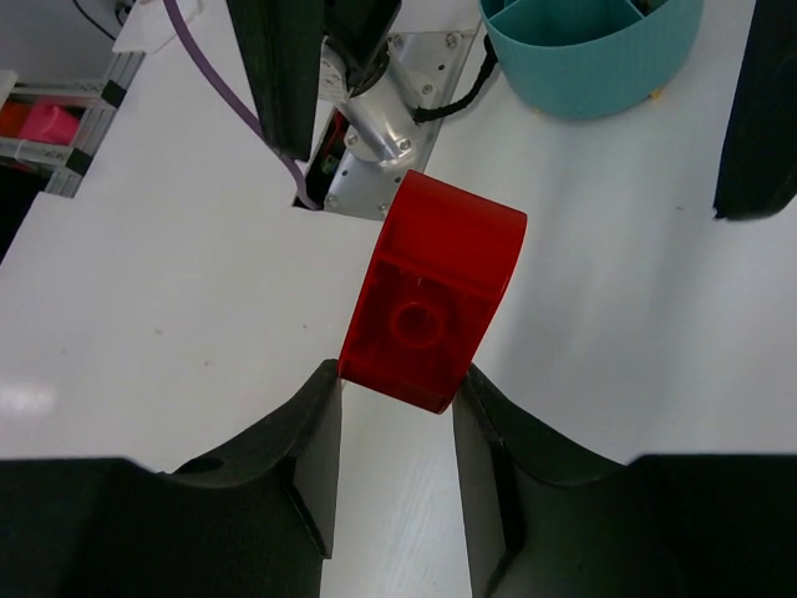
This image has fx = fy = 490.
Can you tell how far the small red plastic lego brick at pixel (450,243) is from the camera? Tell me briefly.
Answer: Looks like 0.113 m.
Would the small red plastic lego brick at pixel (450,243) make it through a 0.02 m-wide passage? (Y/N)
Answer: N
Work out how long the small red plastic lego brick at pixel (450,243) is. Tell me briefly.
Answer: Roughly 0.058 m.
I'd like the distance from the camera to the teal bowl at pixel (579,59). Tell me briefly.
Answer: Depth: 0.314 m.
